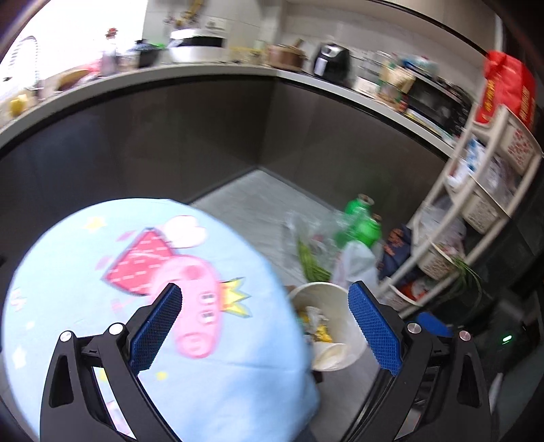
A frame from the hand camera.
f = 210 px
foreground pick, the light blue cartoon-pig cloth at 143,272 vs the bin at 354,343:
The light blue cartoon-pig cloth.
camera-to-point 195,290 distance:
28 centimetres.
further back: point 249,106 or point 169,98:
Point 249,106.
